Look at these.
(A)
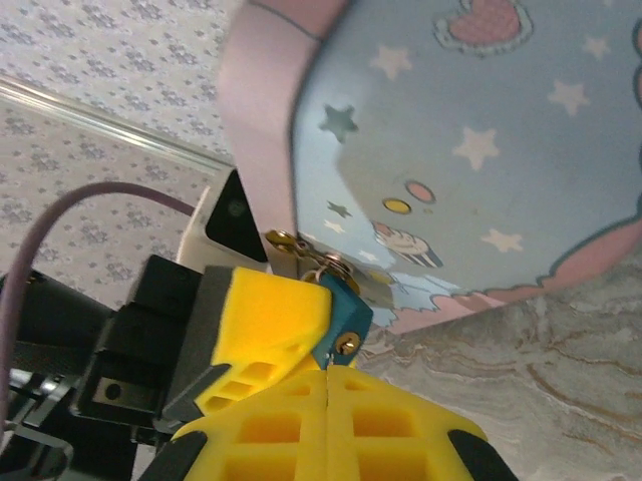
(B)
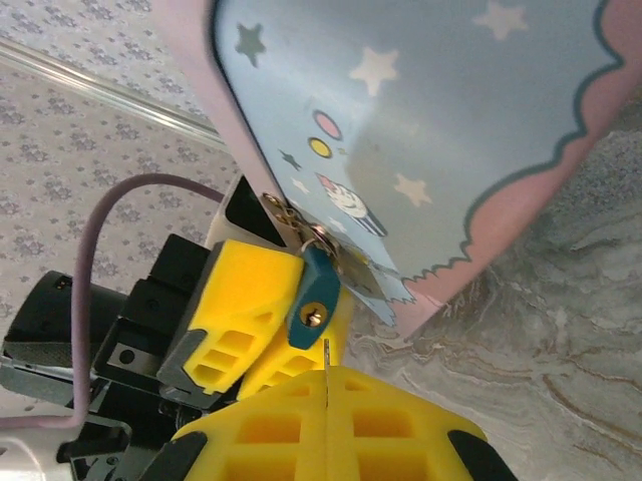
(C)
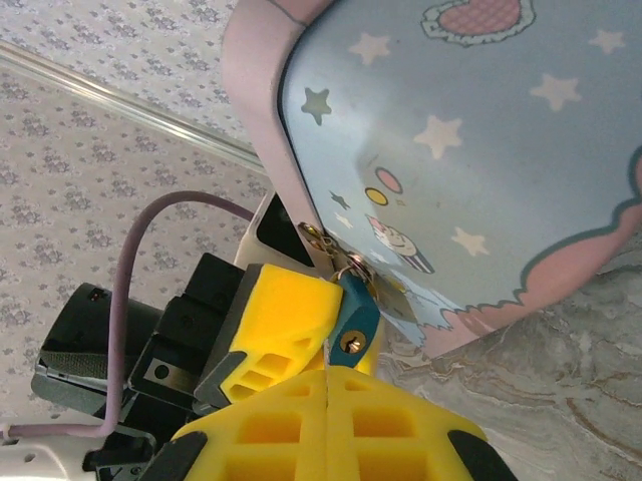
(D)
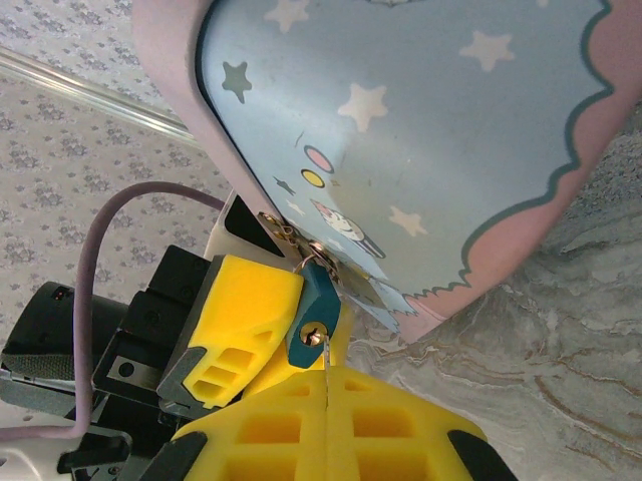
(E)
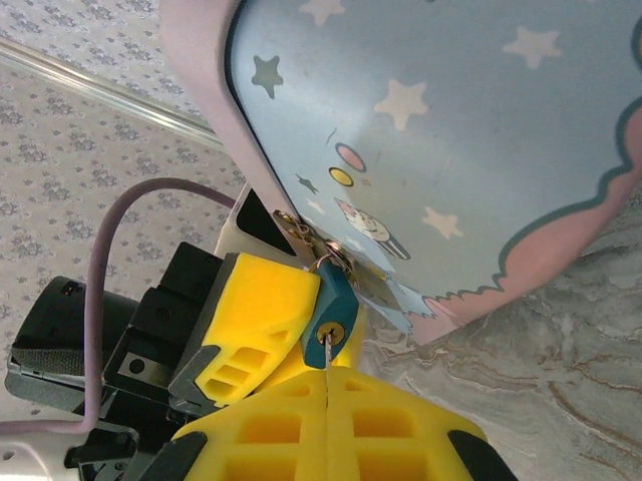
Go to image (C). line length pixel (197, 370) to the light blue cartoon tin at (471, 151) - 15.8 centimetres.
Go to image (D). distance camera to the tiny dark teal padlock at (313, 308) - 11.7 centimetres.
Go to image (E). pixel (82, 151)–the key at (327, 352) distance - 85.1 centimetres.
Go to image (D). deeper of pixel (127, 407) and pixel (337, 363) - Pixel (127, 407).
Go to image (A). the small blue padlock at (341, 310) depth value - 12.5 centimetres.
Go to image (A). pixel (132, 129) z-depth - 83.9 centimetres.
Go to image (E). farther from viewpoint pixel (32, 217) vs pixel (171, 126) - Pixel (171, 126).
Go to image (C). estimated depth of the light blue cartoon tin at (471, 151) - 6.5 centimetres.
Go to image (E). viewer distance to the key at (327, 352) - 11.8 centimetres.
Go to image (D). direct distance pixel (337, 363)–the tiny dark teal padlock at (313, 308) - 3.0 centimetres.
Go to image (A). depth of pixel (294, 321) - 12.2 centimetres.
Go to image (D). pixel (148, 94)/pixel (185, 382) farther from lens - Pixel (148, 94).
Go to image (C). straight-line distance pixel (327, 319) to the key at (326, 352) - 1.1 centimetres.
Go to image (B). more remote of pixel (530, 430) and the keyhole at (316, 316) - Pixel (530, 430).
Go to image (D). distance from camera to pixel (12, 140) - 74.3 centimetres.
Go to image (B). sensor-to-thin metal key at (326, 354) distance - 12.1 centimetres.
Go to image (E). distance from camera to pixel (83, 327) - 21.1 centimetres.
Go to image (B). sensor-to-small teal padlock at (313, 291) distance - 11.6 centimetres.
